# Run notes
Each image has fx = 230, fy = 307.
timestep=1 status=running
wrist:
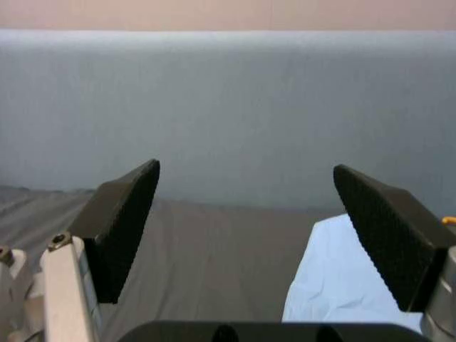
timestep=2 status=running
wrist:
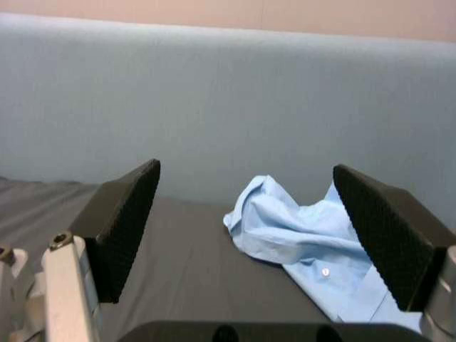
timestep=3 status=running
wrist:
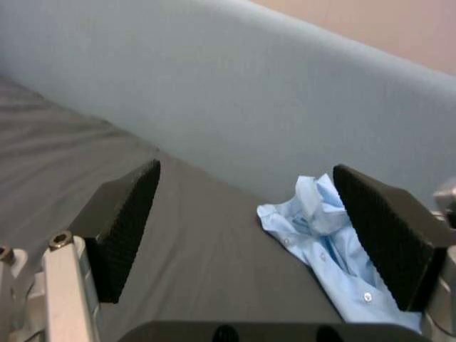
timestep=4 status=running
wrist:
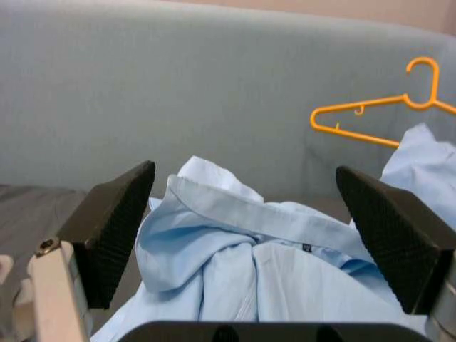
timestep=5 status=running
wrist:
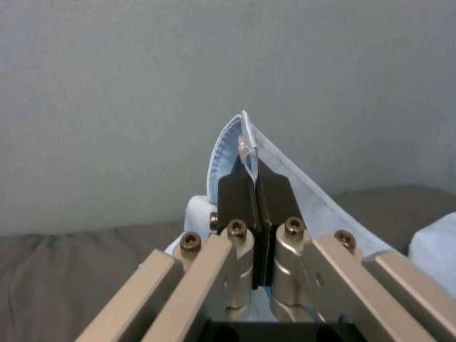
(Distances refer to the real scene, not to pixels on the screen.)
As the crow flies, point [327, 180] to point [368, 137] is 115 mm.
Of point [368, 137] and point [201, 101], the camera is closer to point [201, 101].
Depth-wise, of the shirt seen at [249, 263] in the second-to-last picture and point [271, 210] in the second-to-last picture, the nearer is the shirt seen at [249, 263] in the second-to-last picture.
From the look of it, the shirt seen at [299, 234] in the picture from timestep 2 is 430 mm from the camera.
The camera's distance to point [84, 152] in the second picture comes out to 710 mm.
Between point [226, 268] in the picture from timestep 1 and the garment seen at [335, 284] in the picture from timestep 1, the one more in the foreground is the garment seen at [335, 284] in the picture from timestep 1.
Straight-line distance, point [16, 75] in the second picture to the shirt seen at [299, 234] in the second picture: 819 mm.
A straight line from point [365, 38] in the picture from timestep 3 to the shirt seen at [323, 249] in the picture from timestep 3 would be 503 mm long.
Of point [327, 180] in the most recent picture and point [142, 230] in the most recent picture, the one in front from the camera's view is point [142, 230] in the most recent picture.
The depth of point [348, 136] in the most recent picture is 521 mm.
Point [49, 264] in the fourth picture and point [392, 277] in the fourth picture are 118 mm apart.
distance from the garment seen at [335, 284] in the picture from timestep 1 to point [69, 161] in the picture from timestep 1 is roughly 791 mm
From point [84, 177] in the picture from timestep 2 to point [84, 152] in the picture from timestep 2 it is 65 mm.
